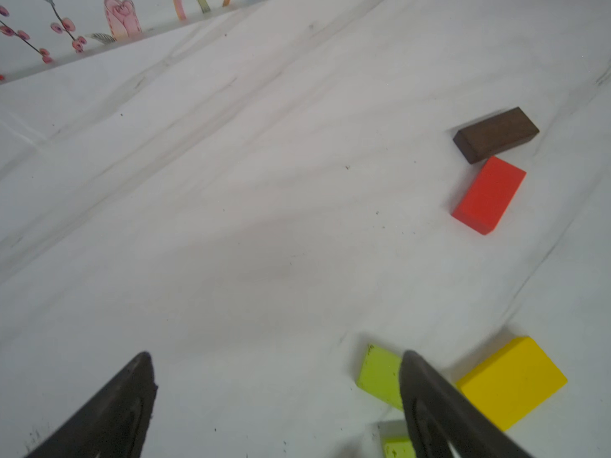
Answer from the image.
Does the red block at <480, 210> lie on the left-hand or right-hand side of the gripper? Right
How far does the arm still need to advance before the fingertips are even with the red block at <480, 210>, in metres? Approx. 0.143 m
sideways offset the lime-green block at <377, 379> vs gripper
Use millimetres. Right 72 mm
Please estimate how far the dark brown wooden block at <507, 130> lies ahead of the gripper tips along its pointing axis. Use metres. Approx. 0.193 m
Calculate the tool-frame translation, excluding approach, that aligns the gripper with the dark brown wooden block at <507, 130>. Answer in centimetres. Right 21.2 cm and up 3.3 cm
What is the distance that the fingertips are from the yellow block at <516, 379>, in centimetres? Approx. 19.3 cm
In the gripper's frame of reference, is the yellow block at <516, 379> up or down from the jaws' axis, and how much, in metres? Down 0.091 m
